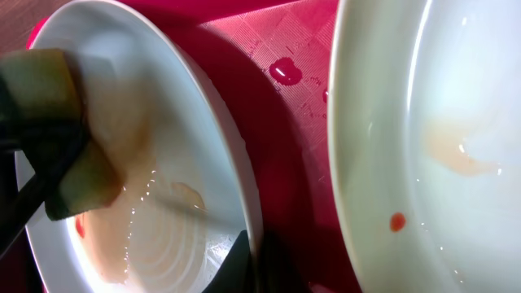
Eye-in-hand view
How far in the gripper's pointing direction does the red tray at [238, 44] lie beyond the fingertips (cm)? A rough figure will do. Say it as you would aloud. Three centimetres
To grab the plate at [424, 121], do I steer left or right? Right
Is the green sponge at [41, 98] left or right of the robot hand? Left
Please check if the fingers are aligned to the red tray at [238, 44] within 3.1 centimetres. No
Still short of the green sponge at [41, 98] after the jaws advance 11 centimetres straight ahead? No
